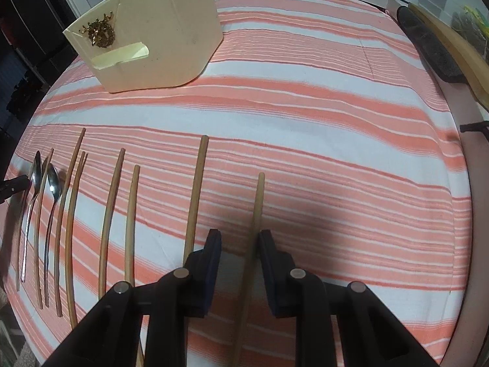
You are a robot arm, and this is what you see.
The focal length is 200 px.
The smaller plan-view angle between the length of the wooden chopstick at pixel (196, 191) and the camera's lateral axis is 85°.
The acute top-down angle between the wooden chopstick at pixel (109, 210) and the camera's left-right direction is 85°.
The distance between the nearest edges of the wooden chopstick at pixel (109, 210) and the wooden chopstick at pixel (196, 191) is 0.073 metres.
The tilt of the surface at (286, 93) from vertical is 90°.
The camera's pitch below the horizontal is 68°.
